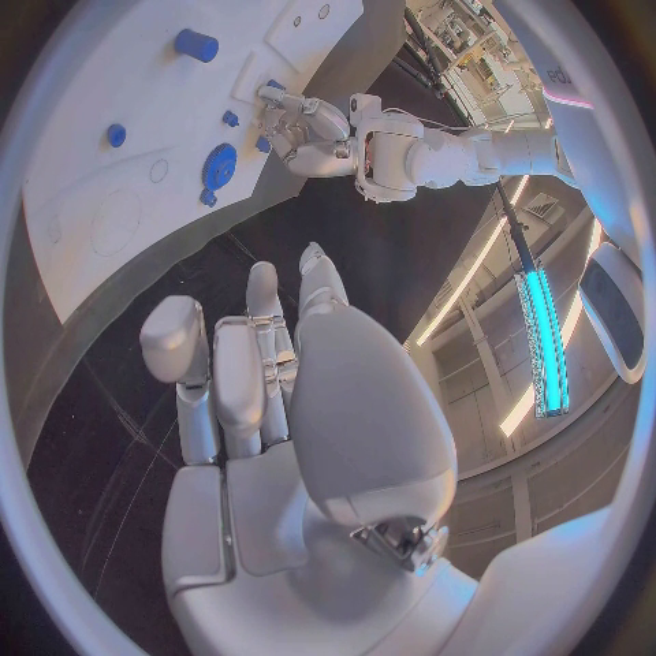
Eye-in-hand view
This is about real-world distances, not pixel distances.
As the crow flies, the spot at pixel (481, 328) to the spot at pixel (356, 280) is 246.0 cm.
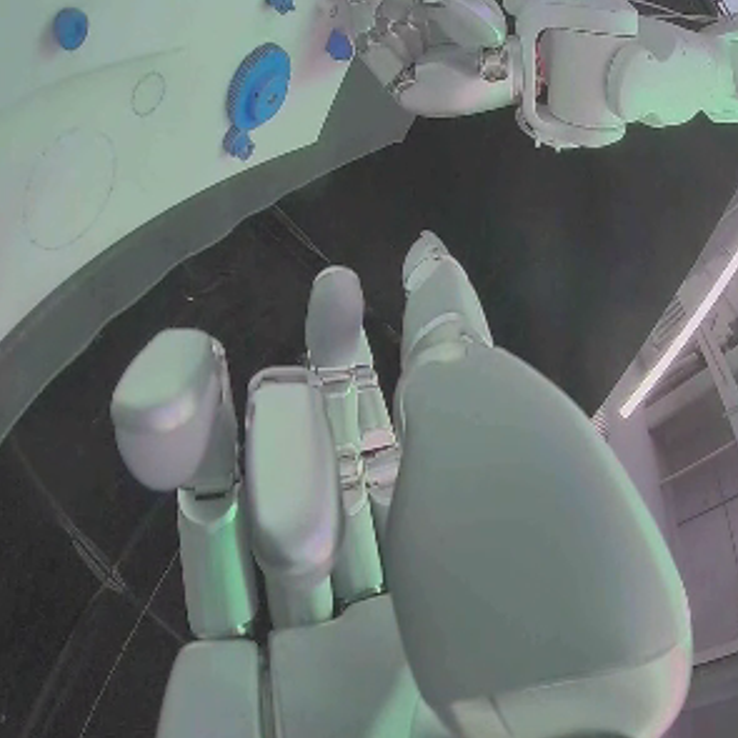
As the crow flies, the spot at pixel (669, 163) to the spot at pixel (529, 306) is 72.2 cm.
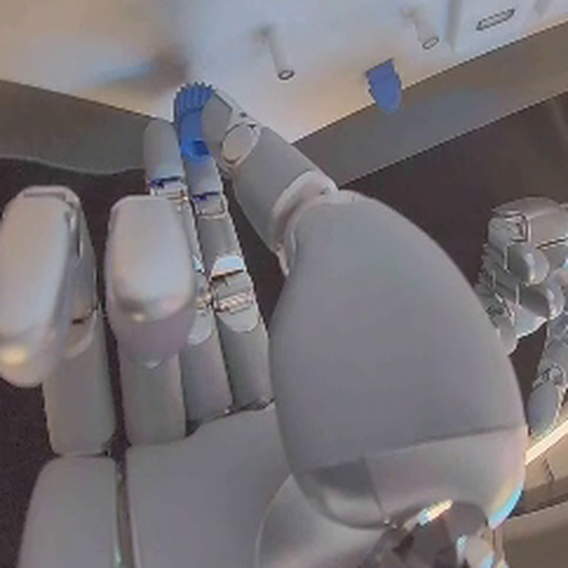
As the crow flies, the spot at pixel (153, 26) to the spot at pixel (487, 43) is 21.6 cm.
